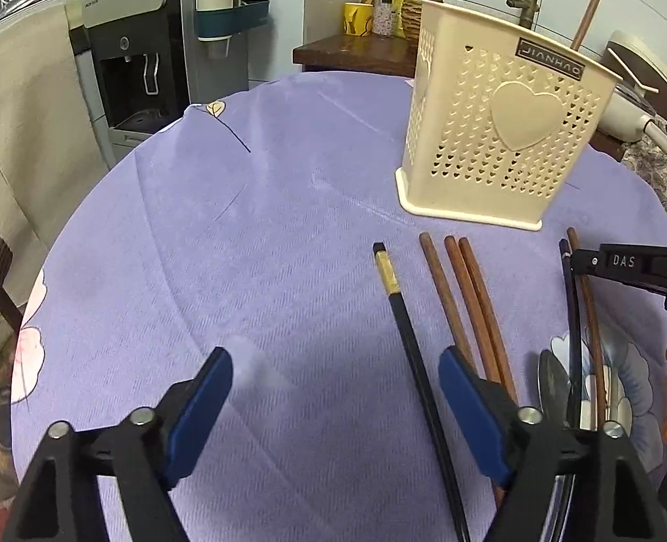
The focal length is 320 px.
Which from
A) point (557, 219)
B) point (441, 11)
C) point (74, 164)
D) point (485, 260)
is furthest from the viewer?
point (74, 164)

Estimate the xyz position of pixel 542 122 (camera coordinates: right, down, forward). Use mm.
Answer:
(138, -97, 163)

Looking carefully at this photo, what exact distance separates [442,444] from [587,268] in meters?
0.17

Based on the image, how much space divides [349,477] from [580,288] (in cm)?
21.4

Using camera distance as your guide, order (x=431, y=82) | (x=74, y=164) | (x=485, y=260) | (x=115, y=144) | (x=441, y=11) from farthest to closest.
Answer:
(x=115, y=144), (x=74, y=164), (x=485, y=260), (x=431, y=82), (x=441, y=11)

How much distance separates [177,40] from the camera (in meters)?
0.46

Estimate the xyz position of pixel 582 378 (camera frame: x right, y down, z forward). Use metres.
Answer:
(0.160, 0.070, 0.154)

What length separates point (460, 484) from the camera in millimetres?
121

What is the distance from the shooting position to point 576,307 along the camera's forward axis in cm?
18.4

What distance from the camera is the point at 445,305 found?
0.18 metres

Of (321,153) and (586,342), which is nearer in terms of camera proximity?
(586,342)

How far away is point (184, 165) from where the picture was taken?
262 millimetres

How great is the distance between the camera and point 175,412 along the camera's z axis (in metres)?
0.07

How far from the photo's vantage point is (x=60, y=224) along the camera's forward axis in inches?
25.06

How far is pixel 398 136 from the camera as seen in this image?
1.018 ft

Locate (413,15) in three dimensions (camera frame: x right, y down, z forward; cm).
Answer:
(17.9, -56.7, 53.5)

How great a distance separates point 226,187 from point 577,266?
28.5 cm

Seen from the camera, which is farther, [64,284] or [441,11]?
[64,284]

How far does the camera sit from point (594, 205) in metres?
0.27

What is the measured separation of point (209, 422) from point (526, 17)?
3.608ft

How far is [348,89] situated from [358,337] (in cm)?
34.4

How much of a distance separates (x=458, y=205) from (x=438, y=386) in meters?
0.14

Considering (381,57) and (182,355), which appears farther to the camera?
(381,57)
